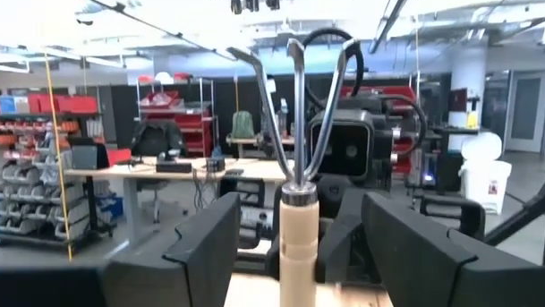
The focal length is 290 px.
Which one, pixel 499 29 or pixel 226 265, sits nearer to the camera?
pixel 226 265

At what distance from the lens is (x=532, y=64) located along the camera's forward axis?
4.580m

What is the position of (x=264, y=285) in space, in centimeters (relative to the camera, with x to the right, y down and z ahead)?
(-1.8, 29.4, 64.3)

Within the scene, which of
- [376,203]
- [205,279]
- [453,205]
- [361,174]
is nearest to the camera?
[205,279]

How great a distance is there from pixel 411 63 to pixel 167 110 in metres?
4.136

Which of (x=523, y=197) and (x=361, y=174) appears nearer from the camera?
(x=361, y=174)

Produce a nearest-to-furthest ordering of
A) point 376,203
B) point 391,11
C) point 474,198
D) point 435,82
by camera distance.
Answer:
point 376,203 < point 474,198 < point 391,11 < point 435,82

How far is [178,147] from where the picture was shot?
3.331 metres

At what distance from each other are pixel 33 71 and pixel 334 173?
6514 millimetres

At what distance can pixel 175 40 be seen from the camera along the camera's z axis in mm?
5147

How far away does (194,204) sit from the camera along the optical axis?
11.618 feet

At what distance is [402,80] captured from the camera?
183.81 inches

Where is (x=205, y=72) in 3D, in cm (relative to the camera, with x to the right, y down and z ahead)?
(-119.4, -143.3, 518.9)

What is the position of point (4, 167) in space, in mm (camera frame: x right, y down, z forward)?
(-2438, 131, 2650)

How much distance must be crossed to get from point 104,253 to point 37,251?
2.045 ft

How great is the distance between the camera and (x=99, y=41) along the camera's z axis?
510.0cm

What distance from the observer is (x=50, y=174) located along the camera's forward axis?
2.432 metres

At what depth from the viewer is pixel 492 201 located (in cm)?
326.3

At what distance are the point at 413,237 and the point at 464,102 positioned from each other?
4.166 meters

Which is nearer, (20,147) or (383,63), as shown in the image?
(20,147)

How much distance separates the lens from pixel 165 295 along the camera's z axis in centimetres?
5.1

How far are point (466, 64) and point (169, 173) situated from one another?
189.48 inches

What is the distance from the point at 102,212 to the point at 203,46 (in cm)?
323.1
